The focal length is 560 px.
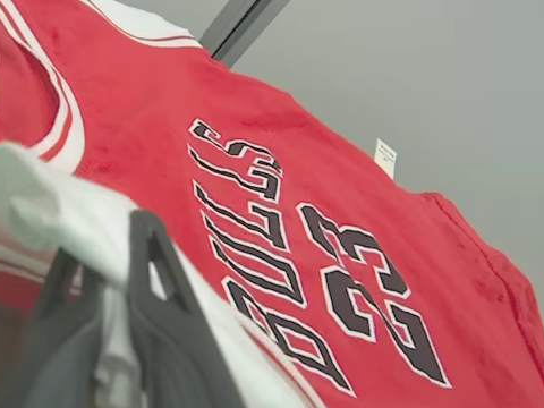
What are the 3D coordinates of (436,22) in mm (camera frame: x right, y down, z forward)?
(209, -238, 787)

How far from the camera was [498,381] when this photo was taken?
0.35m

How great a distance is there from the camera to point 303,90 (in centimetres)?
81.6

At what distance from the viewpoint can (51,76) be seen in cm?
24.2

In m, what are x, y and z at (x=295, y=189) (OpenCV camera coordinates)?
(0.013, -0.008, 0.344)

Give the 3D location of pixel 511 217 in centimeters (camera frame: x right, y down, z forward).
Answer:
(40.0, 2.2, 107.5)

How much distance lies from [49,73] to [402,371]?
0.22m

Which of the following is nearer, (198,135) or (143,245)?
(143,245)

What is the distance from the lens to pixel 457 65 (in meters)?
0.84

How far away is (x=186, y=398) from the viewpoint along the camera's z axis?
0.224 ft

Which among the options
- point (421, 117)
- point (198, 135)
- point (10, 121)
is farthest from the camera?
point (421, 117)

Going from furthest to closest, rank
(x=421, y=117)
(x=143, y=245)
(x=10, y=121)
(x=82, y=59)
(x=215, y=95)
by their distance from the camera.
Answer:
1. (x=421, y=117)
2. (x=215, y=95)
3. (x=82, y=59)
4. (x=10, y=121)
5. (x=143, y=245)

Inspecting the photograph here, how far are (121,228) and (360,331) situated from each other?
0.700 ft

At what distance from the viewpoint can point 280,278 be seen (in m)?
0.27

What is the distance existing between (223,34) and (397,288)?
0.49 m

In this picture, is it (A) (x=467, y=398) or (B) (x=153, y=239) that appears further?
(A) (x=467, y=398)

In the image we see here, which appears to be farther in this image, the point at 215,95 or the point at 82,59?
the point at 215,95

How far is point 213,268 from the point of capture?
23.7cm

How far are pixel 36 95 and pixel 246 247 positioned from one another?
4.73 inches

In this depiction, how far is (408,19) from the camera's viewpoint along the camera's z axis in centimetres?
77.6

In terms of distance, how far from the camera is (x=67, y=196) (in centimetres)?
9.2

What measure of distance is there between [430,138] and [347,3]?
0.28 meters

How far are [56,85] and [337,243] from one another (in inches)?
7.20
